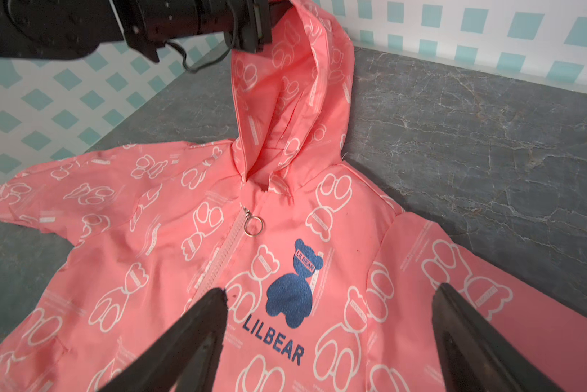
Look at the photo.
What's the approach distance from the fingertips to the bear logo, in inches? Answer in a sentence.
The gripper's remaining advance to be level with the bear logo is 4.0 inches.
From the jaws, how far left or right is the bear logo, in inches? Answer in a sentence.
Centering the tool tip on the bear logo calls for a sideways translation of 1.3 inches to the left.
